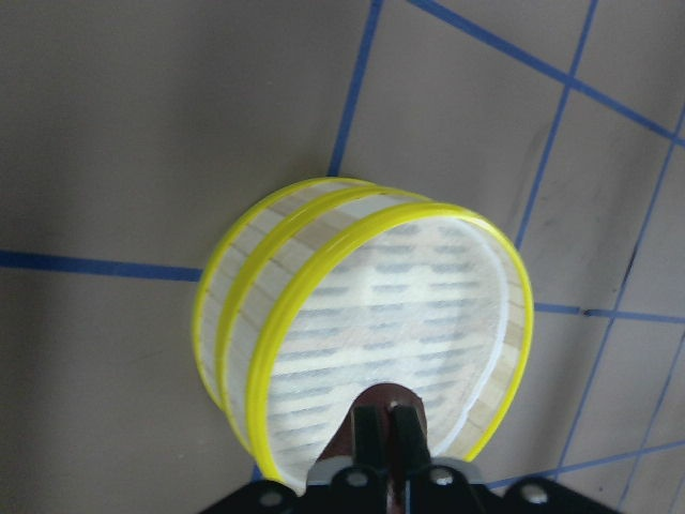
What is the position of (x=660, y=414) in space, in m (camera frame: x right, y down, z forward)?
(0.533, 0.270, 0.838)

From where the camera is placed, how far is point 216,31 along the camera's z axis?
31.8 centimetres

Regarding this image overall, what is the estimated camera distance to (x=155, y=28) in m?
0.300

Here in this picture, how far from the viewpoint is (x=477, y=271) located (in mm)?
376

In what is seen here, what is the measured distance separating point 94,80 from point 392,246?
20.7cm

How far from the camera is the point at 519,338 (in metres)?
0.377

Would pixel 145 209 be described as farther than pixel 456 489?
Yes

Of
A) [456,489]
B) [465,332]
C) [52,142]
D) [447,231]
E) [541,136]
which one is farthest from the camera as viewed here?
[541,136]

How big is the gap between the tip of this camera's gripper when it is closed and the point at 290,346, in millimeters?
153

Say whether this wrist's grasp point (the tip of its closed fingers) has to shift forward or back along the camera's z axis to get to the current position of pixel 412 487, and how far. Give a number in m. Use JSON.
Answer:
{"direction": "back", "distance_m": 0.050}

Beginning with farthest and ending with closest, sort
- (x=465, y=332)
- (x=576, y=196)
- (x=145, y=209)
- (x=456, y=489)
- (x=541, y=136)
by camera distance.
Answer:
1. (x=576, y=196)
2. (x=541, y=136)
3. (x=465, y=332)
4. (x=145, y=209)
5. (x=456, y=489)

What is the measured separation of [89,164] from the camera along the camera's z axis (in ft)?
0.989

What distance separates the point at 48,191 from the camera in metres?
0.294

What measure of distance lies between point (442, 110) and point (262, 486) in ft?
1.244

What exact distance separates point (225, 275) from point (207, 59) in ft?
0.463

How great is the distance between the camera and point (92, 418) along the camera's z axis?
1.127 ft

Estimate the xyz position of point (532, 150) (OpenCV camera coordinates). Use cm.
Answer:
(18.7, -10.7, 49.9)

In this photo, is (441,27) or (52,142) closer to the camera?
(52,142)

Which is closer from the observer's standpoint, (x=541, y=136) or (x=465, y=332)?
(x=465, y=332)

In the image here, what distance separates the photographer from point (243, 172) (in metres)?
0.352

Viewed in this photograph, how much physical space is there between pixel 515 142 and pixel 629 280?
31.5 cm

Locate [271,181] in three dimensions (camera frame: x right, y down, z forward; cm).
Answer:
(-5.6, -5.5, 36.4)

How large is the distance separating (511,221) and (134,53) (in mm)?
376

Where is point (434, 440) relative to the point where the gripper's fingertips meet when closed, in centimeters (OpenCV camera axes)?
(5.7, 8.9, 23.5)

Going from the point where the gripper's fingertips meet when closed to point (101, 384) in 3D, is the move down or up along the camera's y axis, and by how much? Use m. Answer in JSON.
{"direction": "down", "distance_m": 0.030}

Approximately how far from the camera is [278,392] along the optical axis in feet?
1.019

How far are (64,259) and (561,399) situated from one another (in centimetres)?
60.8
